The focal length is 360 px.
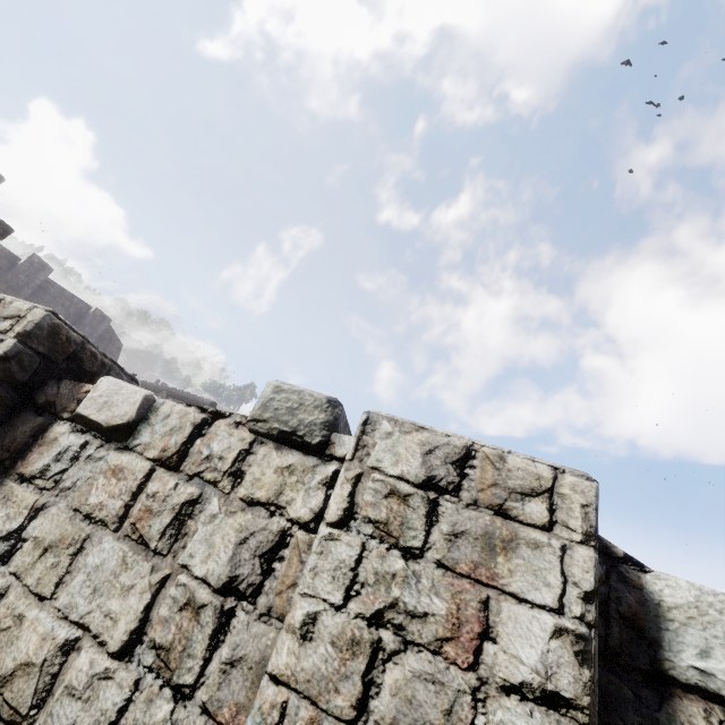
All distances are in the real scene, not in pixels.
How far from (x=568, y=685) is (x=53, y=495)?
325 cm

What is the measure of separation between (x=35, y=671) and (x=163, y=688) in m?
0.78

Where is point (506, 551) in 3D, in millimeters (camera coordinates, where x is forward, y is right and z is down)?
(1718, 684, 894)

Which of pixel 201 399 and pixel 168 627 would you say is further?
pixel 201 399

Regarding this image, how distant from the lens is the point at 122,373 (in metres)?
3.96

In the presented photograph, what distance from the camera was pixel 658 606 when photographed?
1.82 m

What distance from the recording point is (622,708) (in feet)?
5.45

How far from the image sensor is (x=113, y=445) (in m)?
2.76

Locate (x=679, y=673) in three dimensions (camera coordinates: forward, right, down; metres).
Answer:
(1.68, 1.47, 1.44)

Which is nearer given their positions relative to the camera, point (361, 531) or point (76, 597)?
point (361, 531)

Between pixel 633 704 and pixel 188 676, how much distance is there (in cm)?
218

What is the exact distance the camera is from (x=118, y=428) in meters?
2.77

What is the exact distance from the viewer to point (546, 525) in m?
1.76

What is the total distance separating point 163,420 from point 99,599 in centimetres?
117

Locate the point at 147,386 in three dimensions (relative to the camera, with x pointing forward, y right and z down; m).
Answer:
(15.41, -9.13, 1.04)

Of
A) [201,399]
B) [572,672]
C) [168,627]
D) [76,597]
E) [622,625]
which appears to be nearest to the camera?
[572,672]

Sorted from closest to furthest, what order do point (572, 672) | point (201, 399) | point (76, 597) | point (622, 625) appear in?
point (572, 672), point (622, 625), point (76, 597), point (201, 399)

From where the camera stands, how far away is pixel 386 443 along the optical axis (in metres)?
2.08

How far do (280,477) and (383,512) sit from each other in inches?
34.8

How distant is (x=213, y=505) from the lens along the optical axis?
2.41 meters

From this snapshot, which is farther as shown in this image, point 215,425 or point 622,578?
point 215,425

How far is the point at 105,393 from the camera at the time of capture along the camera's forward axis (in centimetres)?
296

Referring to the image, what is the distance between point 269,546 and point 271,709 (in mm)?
811
